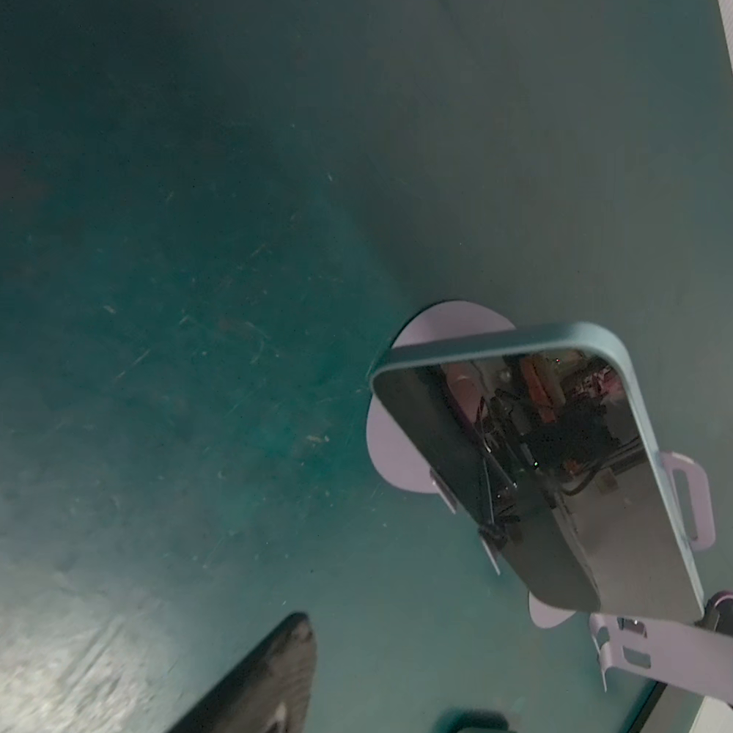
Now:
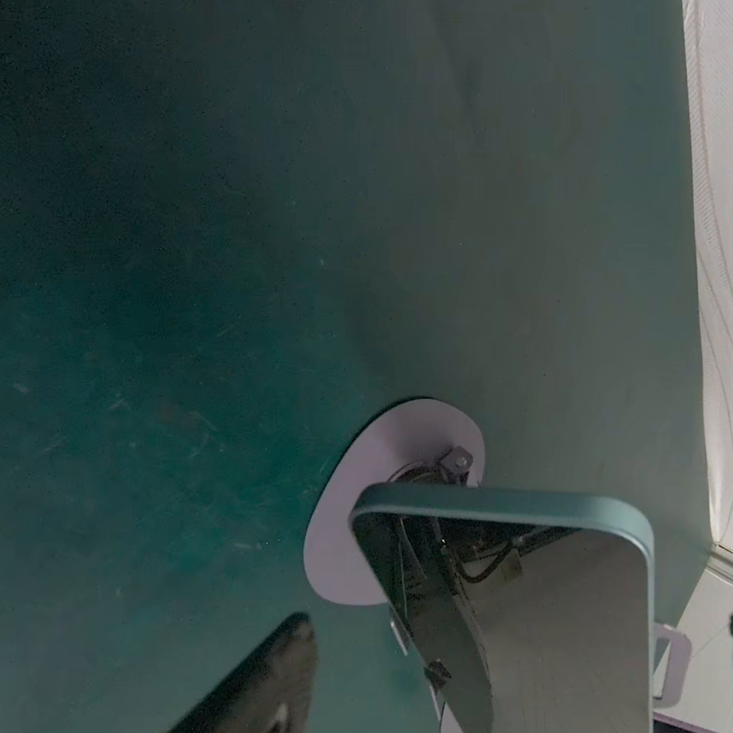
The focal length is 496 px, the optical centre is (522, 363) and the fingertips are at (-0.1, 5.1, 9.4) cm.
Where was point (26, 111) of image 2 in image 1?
[61, 78]
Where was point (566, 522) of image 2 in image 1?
[544, 346]
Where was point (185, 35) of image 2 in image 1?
out of view
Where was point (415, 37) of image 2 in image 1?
out of view
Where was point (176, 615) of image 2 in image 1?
[269, 495]
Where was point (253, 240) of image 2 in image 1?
[266, 165]
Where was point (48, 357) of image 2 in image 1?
[124, 282]
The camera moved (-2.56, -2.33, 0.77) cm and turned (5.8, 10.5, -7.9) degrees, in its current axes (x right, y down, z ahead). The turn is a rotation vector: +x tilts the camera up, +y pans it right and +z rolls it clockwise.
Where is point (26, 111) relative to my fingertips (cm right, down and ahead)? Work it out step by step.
In image 1: (61, 78)
Lens distortion: small
Corrected for the turn = (61, 78) rotated by (-5.8, -10.5, 7.9) degrees = (-53, 17)
Shift in y = 17 - 111 = -94 px
Pixels from centre = 17 - 363 = -346 px
Depth = (focal length * move down - pixels from centre * move ahead) / shift = (496 * (-2.33) - (-346) * 0.77) / (-94) = (-1155.68 - (-266.42)) / (-94) = -889.26 / (-94) = 9.5 cm
Right of the camera: about -9.6 cm
Down from the camera: about -4.5 cm
Offset = (right, down, depth) - fingertips = (-9.6, -4.5, 9.5) - (-0.1, 5.1, 9.4) = (-9.5, -9.6, 0.1) cm
If I closed now, would that point be between the fingertips? no
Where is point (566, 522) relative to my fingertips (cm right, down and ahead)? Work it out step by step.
In image 1: (544, 346)
Lens distortion: small, but non-square pixels can throw off triangulation
Depth: about 10.0 cm
Right of the camera: about 0.9 cm
Down from the camera: about 3.0 cm
Offset = (right, down, depth) - fingertips = (0.9, 3.0, 10.0) - (-0.1, 5.1, 9.4) = (1.0, -2.1, 0.6) cm
If I closed now, would that point be between the fingertips? maybe
